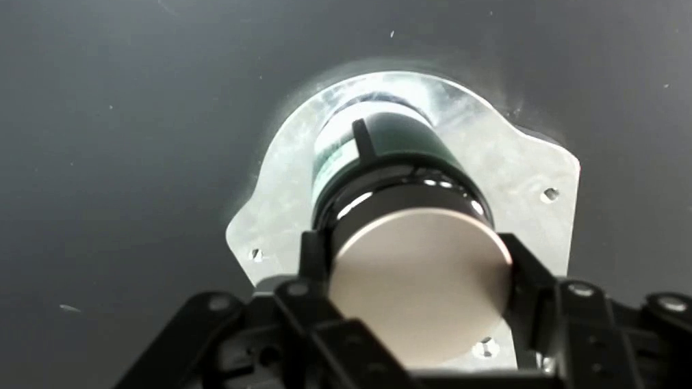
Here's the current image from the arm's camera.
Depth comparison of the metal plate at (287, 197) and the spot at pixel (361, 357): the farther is the metal plate at (287, 197).
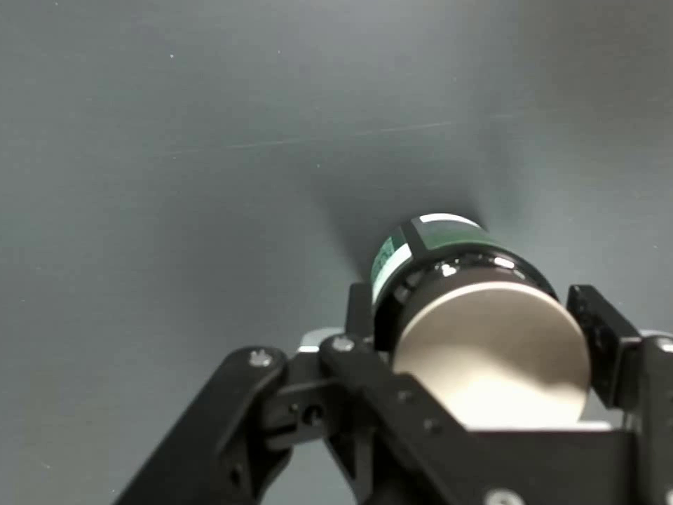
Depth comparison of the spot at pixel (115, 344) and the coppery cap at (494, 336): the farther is the spot at pixel (115, 344).
